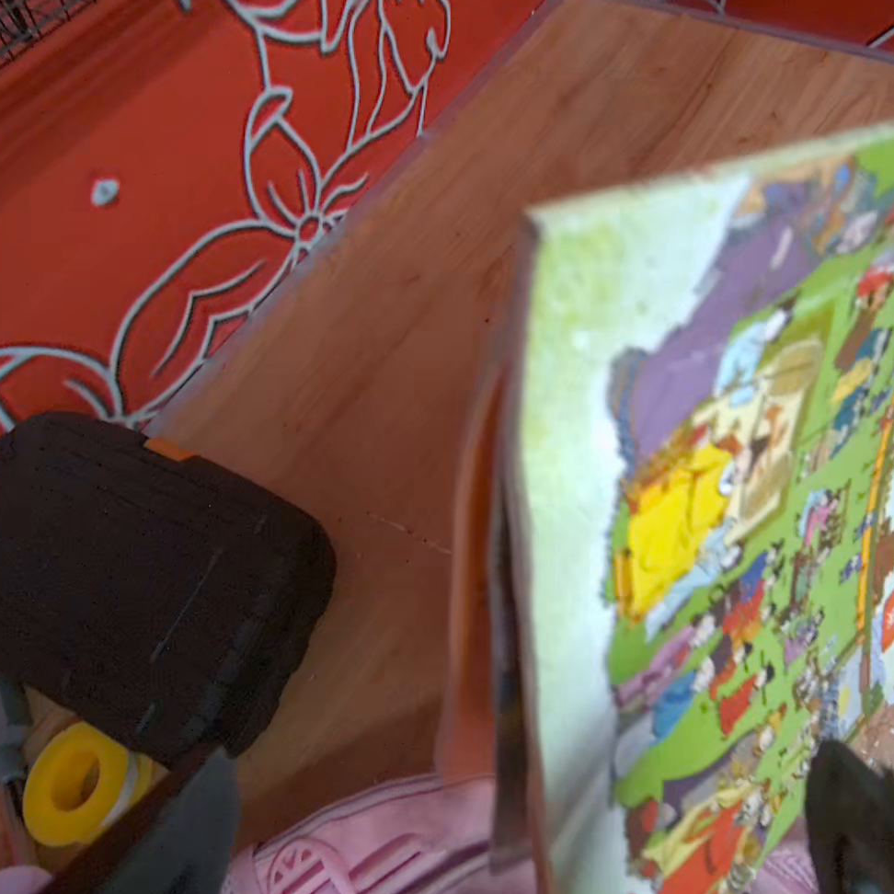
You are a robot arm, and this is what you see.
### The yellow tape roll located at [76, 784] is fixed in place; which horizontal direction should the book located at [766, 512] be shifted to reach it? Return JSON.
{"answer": "left"}

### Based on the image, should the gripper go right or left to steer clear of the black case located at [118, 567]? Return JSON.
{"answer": "right"}

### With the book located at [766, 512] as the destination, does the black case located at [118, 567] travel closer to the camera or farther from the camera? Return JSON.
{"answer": "closer"}

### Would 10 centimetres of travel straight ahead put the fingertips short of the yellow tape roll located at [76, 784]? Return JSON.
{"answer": true}

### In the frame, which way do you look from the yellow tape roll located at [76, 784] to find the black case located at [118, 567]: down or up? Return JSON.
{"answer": "up"}

